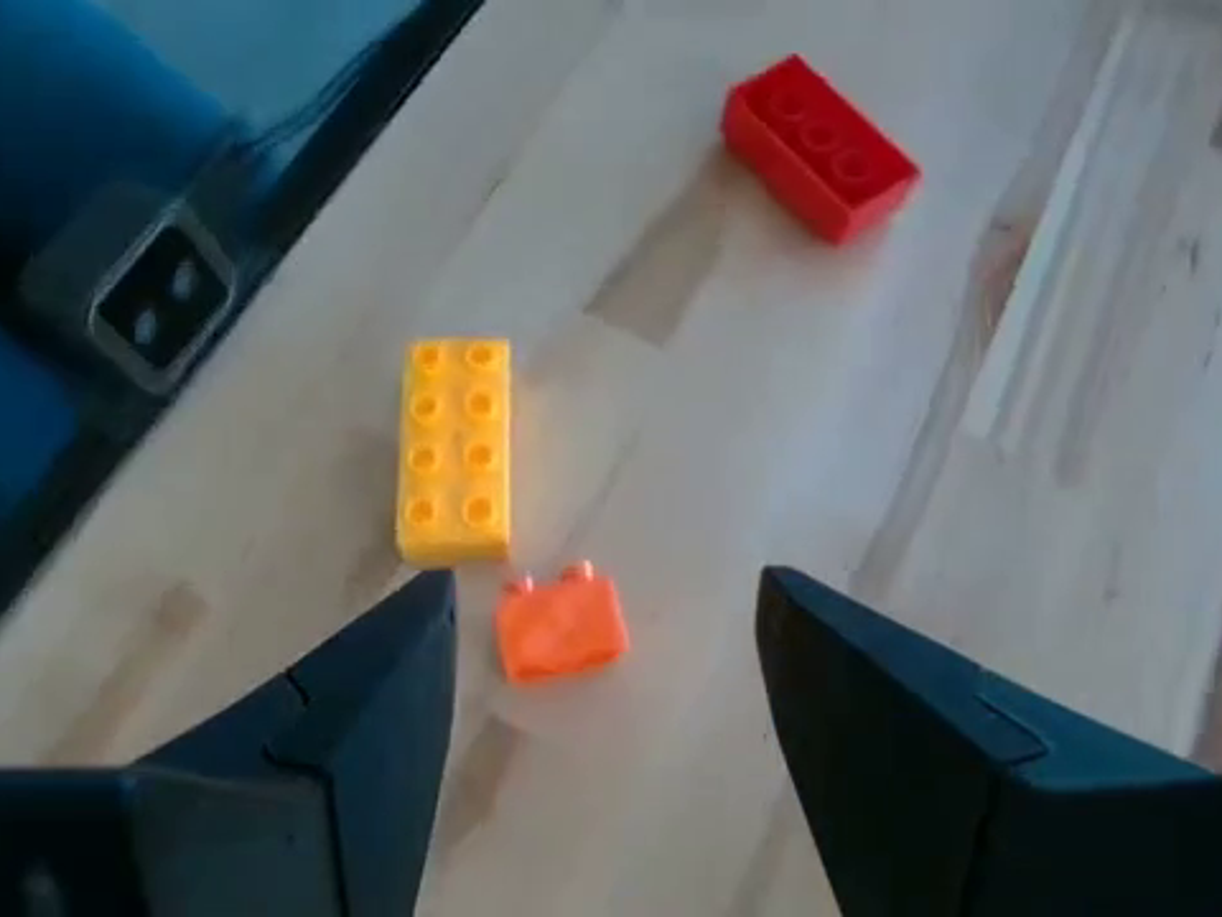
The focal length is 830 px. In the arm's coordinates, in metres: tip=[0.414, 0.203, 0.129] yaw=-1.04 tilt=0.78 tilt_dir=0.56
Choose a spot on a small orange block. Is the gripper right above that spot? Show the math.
Small orange block: at (563, 635)
Where the gripper would land: (587, 722)
Gap right in the picture ≈ -0.007 m
Gap up in the picture ≈ 0.018 m
Picture right, in the arm's axes = (cos(yaw), sin(yaw)) = (cos(-1.04), sin(-1.04)) = (0.506, -0.862)
Picture up, in the arm's axes = (-sin(yaw), cos(yaw)) = (0.862, 0.506)
Move = gap right × picture right + gap up × picture up = -0.007 × (0.506, -0.862) + 0.018 × (0.862, 0.506) = (0.012, 0.015) m
Target = tip + move = (0.414, 0.203) + (0.012, 0.015) = (0.426, 0.218) m
Distance to move = √(0.012² + 0.015²) = 0.019 m
Lined up (within 0.02 m)? 0.019 < 0.02, so yes
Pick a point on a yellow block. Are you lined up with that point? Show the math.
Yellow block: at (456, 373)
Where the gripper would land: (587, 722)
Gap right in the picture ≈ -0.038 m
Gap up in the picture ≈ 0.098 m
Picture right, in the arm's axes = (cos(yaw), sin(yaw)) = (cos(-1.04), sin(-1.04)) = (0.506, -0.862)
Picture up, in the arm's axes = (-sin(yaw), cos(yaw)) = (0.862, 0.506)
Move = gap right × picture right + gap up × picture up = -0.038 × (0.506, -0.862) + 0.098 × (0.862, 0.506) = (0.065, 0.082) m
Target = tip + move = (0.414, 0.203) + (0.065, 0.082) = (0.479, 0.285) m
Distance to move = √(0.065² + 0.082²) = 0.105 m
Lined up (within 0.02 m)? 0.105 ≥ 0.02, so no
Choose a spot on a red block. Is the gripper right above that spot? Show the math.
Red block: at (831, 166)
Where the gripper would land: (587, 722)
Gap right in the picture ≈ 0.084 m
Gap up in the picture ≈ 0.175 m
Picture right, in the arm's axes = (cos(yaw), sin(yaw)) = (cos(-1.04), sin(-1.04)) = (0.506, -0.862)
Picture up, in the arm's axes = (-sin(yaw), cos(yaw)) = (0.862, 0.506)
Move = gap right × picture right + gap up × picture up = 0.084 × (0.506, -0.862) + 0.175 × (0.862, 0.506) = (0.193, 0.016) m
Target = tip + move = (0.414, 0.203) + (0.193, 0.016) = (0.607, 0.219) m
Distance to move = √(0.193² + 0.016²) = 0.194 m
Lined up (within 0.02 m)? 0.194 ≥ 0.02, so no
